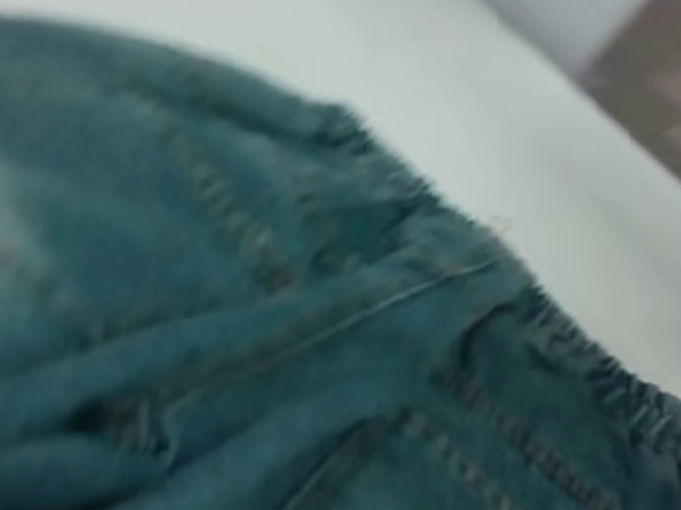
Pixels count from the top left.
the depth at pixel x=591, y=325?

~60.5 centimeters.

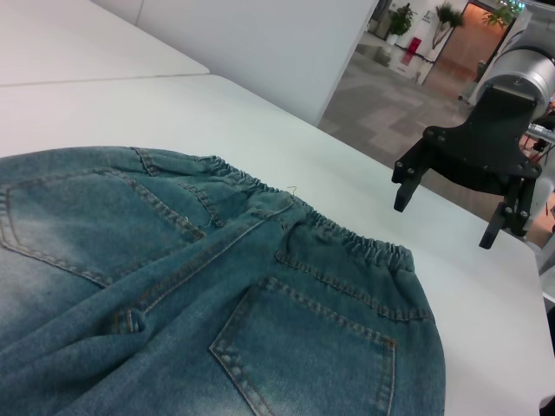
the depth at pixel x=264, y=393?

~28.7 centimeters.

